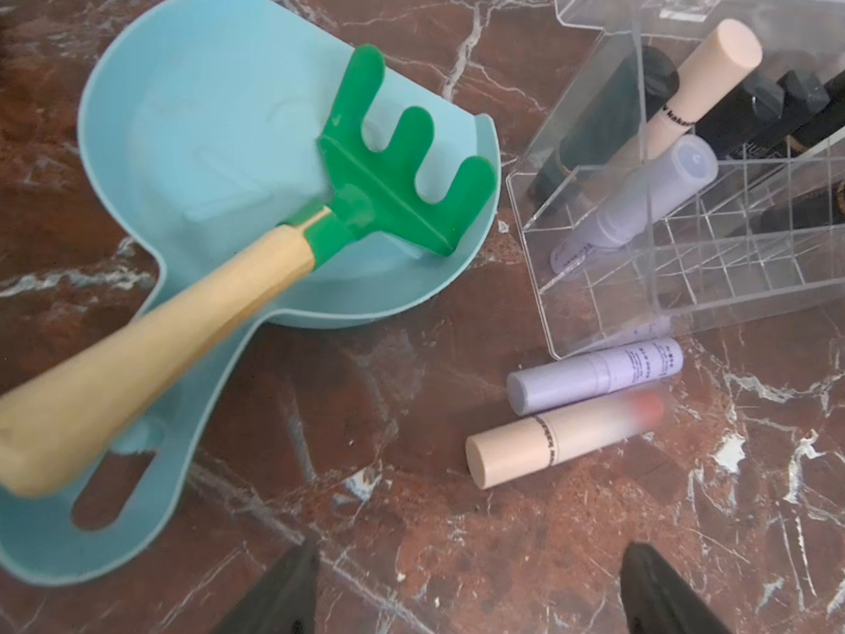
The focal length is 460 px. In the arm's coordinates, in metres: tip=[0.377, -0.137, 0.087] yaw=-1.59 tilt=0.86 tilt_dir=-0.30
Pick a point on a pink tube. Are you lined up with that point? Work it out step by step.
Pink tube: at (558, 442)
Going straight down, the gripper lands at: (400, 534)
Offset right in the image ≈ 0.055 m
Offset up in the image ≈ 0.030 m
Image right, in the arm's axes = (cos(yaw), sin(yaw)) = (cos(-1.59), sin(-1.59)) = (-0.019, -1.000)
Image up, in the arm's axes = (-sin(yaw), cos(yaw)) = (1.000, -0.019)
Move = offset right * image right + offset up * image up = 0.055 * (-0.019, -1.000) + 0.030 * (1.000, -0.019) = (0.029, -0.056) m
Target = tip + move = (0.377, -0.137) + (0.029, -0.056) = (0.406, -0.193) m
Distance to move = sqrt(0.029^2 + (-0.056)^2) = 0.063 m
Lined up (within 0.02 m)? 0.063 >= 0.02, so no
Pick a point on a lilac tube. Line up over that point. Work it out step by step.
Lilac tube: at (593, 375)
Going straight down, the gripper lands at: (400, 534)
Offset right in the image ≈ 0.075 m
Offset up in the image ≈ 0.055 m
Image right, in the arm's axes = (cos(yaw), sin(yaw)) = (cos(-1.59), sin(-1.59)) = (-0.019, -1.000)
Image up, in the arm's axes = (-sin(yaw), cos(yaw)) = (1.000, -0.019)
Move = offset right * image right + offset up * image up = 0.075 * (-0.019, -1.000) + 0.055 * (1.000, -0.019) = (0.054, -0.076) m
Target = tip + move = (0.377, -0.137) + (0.054, -0.076) = (0.431, -0.213) m
Distance to move = sqrt(0.054^2 + (-0.076)^2) = 0.093 m
Lined up to begin with (within 0.02 m)? 0.093 >= 0.02, so no
